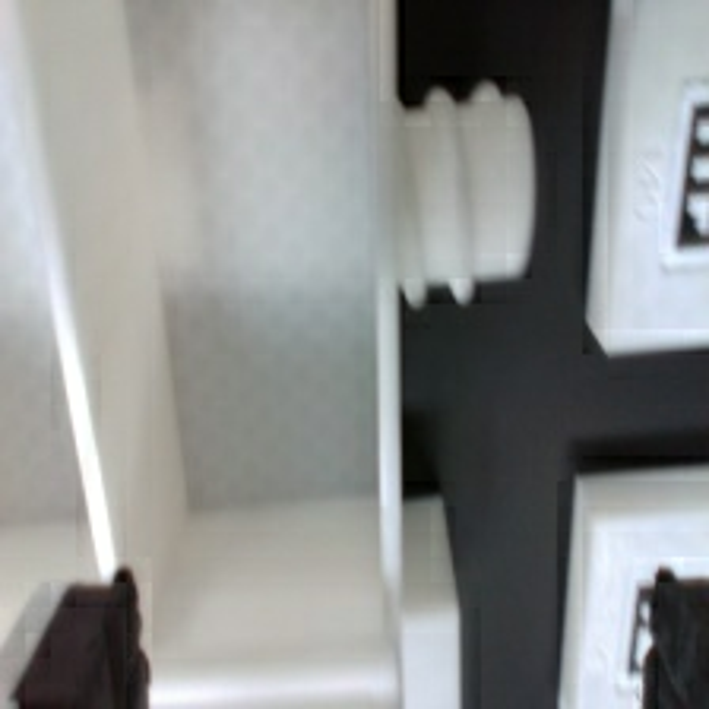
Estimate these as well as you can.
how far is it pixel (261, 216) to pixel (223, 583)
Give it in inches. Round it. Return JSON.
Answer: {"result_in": 2}
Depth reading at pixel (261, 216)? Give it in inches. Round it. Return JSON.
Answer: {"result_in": 5}
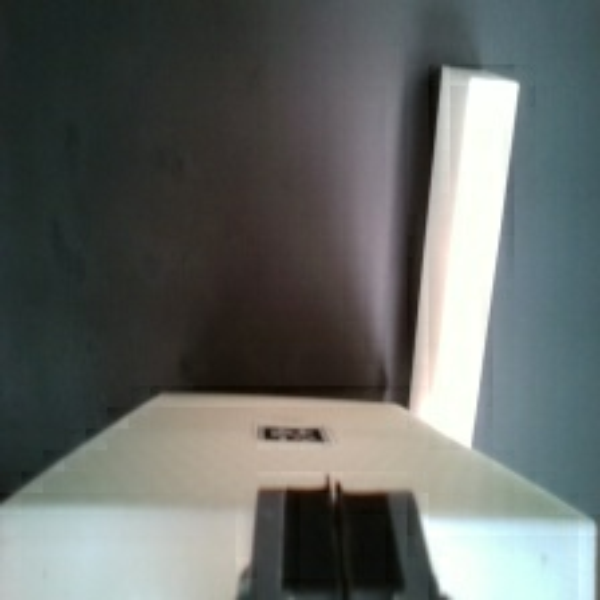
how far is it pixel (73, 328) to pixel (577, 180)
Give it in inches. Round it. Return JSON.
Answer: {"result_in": 10}
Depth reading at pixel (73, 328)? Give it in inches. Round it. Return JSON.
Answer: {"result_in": 8}
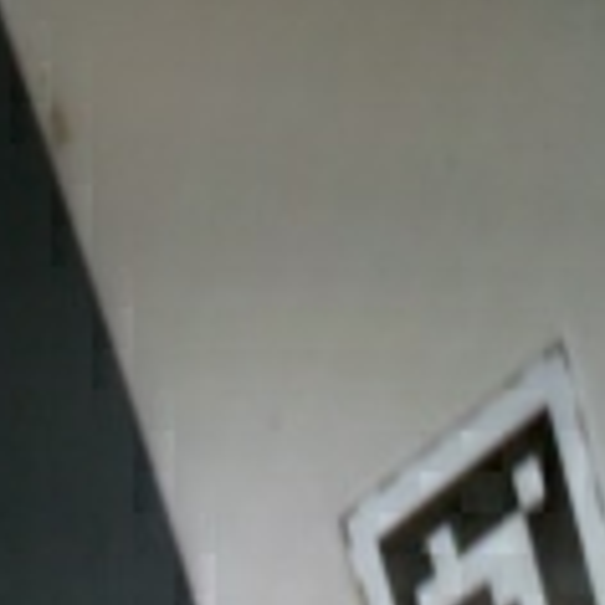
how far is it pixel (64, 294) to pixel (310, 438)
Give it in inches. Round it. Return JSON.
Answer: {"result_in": 8}
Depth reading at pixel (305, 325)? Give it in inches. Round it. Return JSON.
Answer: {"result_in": 3}
